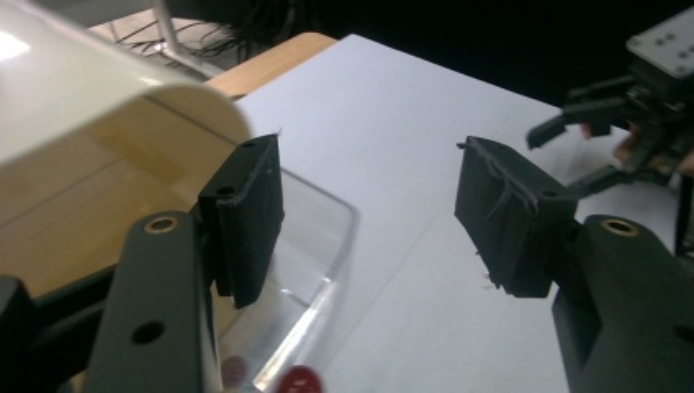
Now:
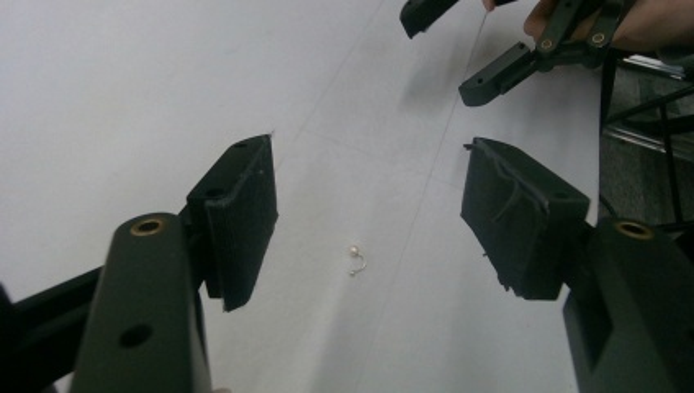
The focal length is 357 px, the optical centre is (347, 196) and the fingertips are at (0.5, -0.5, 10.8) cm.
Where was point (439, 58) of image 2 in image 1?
[546, 163]
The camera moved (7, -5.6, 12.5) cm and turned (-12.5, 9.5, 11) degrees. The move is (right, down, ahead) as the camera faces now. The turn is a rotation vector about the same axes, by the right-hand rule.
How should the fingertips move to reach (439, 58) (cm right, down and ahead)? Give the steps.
In image 1: (546, 163)
Lens distortion: small, but there's too little parallax to triangulate reliably
Estimated depth ≈ 29.5 cm
Right of the camera ≈ 7.7 cm
Down from the camera ≈ -11.6 cm
Offset = (right, down, depth) - fingertips = (7.7, -11.6, 29.5) - (0.5, -0.5, 10.8) = (7.2, -11.1, 18.7) cm
Would closing now pinch that exact spot? no
